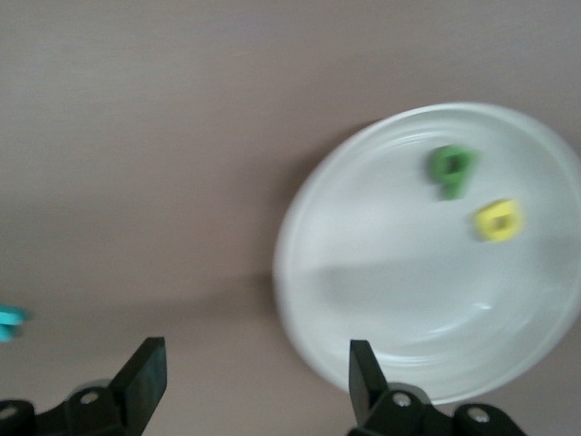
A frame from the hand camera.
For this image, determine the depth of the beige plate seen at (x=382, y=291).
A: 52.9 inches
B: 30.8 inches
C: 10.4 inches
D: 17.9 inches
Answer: C
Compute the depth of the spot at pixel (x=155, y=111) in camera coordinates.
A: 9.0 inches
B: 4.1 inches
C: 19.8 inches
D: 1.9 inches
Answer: A
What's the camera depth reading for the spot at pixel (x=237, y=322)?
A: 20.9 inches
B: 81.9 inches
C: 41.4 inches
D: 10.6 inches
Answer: D
